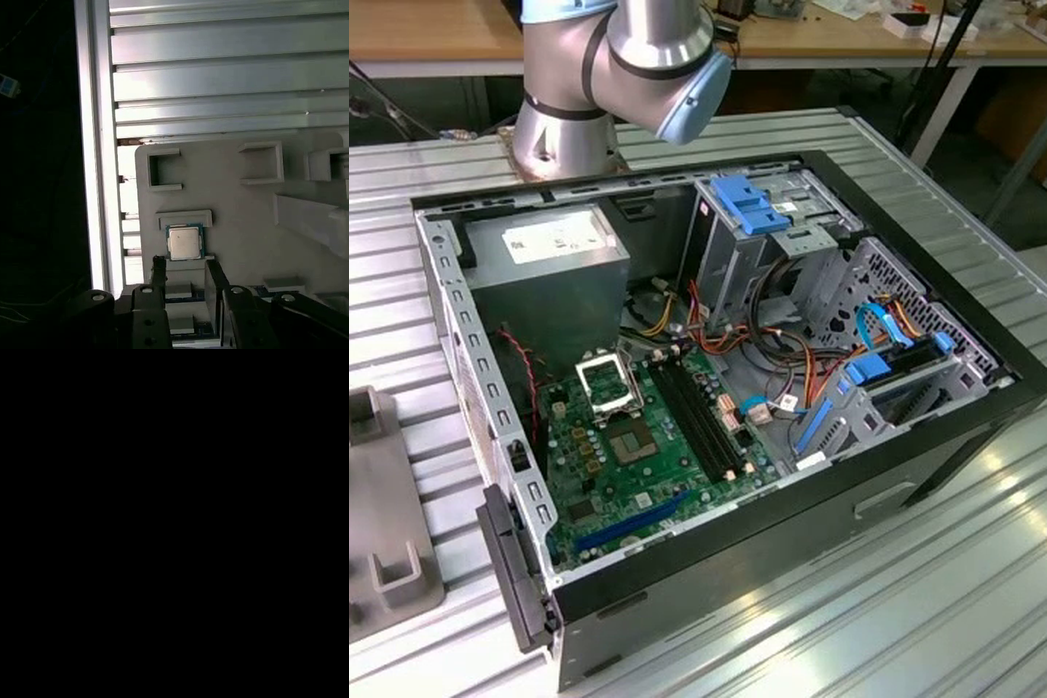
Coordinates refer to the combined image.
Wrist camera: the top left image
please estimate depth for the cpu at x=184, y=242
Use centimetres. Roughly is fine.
The depth is 29 centimetres.
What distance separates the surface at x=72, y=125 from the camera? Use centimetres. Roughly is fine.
It's 116 centimetres away.
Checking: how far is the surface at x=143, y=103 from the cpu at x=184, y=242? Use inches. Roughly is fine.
It's about 6 inches.
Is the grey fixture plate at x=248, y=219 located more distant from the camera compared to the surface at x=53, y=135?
No.
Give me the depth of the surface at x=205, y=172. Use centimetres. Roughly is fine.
Estimated at 30 centimetres.
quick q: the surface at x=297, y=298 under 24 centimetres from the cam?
Yes.
